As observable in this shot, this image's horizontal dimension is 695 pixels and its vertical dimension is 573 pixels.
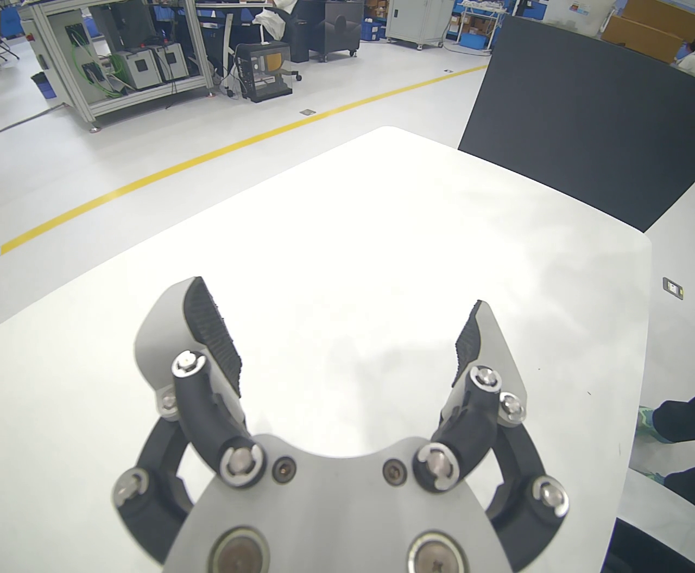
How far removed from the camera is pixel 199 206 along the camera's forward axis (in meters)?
1.454

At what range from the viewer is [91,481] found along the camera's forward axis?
194 millimetres

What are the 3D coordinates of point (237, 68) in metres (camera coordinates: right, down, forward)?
(-0.965, -2.119, 2.360)

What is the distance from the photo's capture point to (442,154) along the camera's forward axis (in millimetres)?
553

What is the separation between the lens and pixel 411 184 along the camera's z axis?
1.561ft

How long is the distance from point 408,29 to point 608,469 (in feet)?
21.531

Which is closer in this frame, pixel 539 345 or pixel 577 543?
pixel 577 543

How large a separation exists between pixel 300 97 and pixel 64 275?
2.535 m

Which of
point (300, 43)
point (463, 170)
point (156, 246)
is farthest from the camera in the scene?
point (300, 43)

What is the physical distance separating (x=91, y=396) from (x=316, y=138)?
2.202 metres

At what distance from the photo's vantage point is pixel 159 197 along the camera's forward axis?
1495mm

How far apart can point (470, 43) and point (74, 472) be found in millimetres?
7807

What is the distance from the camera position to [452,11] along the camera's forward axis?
4899mm

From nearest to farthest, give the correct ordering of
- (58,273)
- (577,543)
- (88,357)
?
(577,543), (88,357), (58,273)

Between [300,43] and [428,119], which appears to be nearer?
[428,119]

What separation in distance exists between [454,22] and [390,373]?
7.926 metres

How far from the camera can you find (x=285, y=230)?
0.390 meters

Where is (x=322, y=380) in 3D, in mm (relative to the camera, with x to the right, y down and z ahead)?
(-16, 89, 257)

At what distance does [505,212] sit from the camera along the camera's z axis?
0.435 meters

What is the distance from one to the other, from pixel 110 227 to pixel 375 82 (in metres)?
3.217

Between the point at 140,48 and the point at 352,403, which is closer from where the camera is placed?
the point at 352,403

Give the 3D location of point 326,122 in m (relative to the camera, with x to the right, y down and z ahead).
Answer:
(-0.109, -1.441, 2.201)

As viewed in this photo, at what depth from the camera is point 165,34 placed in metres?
2.462
